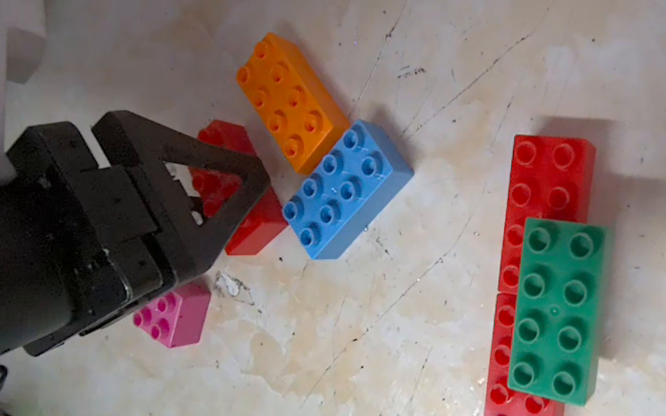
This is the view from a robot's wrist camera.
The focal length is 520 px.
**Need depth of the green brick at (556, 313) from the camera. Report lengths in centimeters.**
About 18.2 centimetres from the camera.

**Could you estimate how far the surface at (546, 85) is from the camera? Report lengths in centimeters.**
Somewhere near 22.9 centimetres.

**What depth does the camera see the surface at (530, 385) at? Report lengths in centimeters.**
Approximately 18.4 centimetres.

